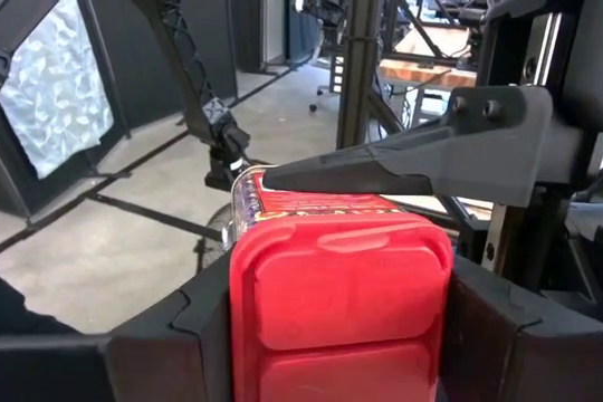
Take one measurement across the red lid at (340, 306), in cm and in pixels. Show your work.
Actual size: about 4.6 cm
Edge pixels: (231, 308), (444, 306)
Apparent size = sqrt((444 - 231)^2 + (308 - 306)^2) = 213 px
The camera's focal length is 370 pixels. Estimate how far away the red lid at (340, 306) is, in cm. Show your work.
Distance = focal length * actual size / apparent size = 370 * 4.6 / 213 = 8.0 cm
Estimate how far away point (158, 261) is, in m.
1.700
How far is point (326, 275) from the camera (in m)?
0.073
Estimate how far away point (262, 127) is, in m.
2.892
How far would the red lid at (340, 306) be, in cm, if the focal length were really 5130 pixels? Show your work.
Distance = focal length * actual size / apparent size = 5130 * 4.6 / 213 = 110.8 cm
